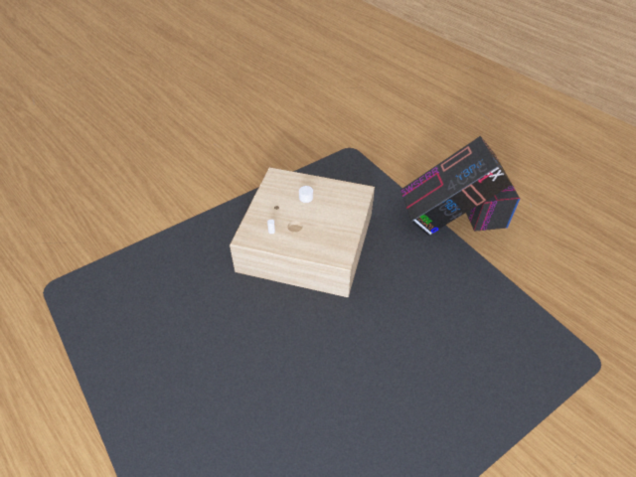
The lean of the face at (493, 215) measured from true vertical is 0°.
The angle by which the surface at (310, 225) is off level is 0°.
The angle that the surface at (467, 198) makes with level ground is 90°.
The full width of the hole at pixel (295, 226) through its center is 0.5 in.
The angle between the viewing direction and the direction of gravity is 41°.
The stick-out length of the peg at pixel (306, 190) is 0.3 in.
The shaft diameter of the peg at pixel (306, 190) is 0.5 in.
